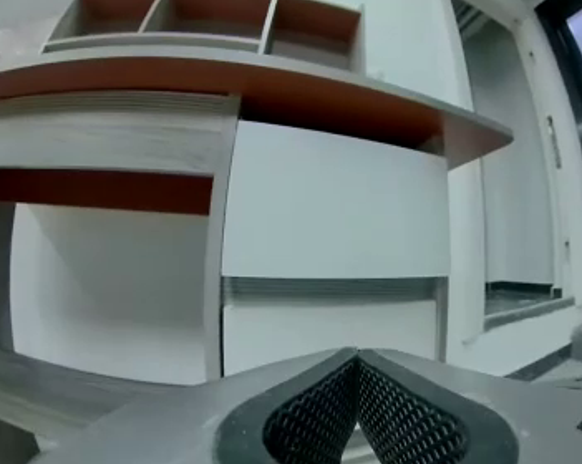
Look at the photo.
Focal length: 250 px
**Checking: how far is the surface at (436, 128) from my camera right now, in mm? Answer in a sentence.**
The distance between the lens and the surface at (436, 128) is 212 mm.

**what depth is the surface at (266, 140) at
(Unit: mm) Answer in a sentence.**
Along the camera's viewing axis, the surface at (266, 140) is 189 mm out.

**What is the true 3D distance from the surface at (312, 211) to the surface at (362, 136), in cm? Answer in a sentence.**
The distance from the surface at (312, 211) to the surface at (362, 136) is 12.6 cm.

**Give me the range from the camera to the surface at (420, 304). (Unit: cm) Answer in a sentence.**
From the viewpoint of this photo, the surface at (420, 304) is 21.4 cm away.

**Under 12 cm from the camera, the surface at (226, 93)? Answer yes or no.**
no

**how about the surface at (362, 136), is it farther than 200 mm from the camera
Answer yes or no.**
yes

